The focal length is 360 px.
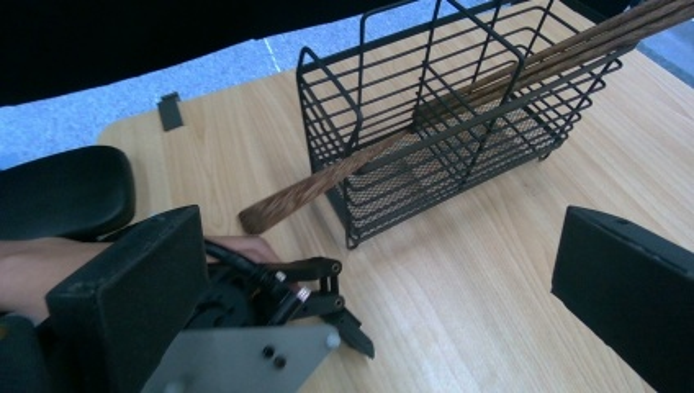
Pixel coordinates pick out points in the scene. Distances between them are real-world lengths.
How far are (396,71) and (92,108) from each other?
1348 mm

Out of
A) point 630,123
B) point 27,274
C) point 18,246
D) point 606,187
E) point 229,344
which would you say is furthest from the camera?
point 630,123

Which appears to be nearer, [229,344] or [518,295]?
[229,344]

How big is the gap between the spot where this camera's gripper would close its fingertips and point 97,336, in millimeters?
76

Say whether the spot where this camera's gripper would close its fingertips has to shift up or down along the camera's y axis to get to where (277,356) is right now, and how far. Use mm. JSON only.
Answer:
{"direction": "down", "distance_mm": 56}

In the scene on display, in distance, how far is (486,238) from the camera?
0.954 ft

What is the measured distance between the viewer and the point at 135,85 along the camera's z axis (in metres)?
1.359

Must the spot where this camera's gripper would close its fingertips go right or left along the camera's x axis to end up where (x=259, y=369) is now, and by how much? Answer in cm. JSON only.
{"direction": "left", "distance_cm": 4.2}

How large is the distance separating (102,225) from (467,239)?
300mm

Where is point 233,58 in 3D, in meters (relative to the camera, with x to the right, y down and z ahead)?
(-0.456, -0.555, 1.429)

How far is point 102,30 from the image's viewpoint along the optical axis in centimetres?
97.3

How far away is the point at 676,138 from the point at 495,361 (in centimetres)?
29.2

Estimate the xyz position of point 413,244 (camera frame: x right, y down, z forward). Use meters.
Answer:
(0.055, 0.040, 0.290)

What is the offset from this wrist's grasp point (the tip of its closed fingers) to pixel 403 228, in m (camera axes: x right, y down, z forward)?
(0.039, 0.021, 0.186)

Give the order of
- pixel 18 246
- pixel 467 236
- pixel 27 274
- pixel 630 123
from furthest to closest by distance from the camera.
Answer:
pixel 630 123
pixel 467 236
pixel 18 246
pixel 27 274

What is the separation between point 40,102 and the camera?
4.347ft

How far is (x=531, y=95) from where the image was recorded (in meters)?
0.204

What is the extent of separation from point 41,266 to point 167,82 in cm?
135.8

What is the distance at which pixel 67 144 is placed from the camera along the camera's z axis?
121.0 cm

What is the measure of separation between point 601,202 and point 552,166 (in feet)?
0.163

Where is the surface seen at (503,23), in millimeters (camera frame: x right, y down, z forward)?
(202, -222, 455)

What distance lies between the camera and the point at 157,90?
1.342 meters

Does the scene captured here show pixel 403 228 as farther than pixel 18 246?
Yes

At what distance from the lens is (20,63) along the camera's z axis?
96.8cm

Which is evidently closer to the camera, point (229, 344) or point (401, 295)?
point (229, 344)

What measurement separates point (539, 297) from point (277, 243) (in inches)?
8.14

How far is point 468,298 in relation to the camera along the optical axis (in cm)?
26.5
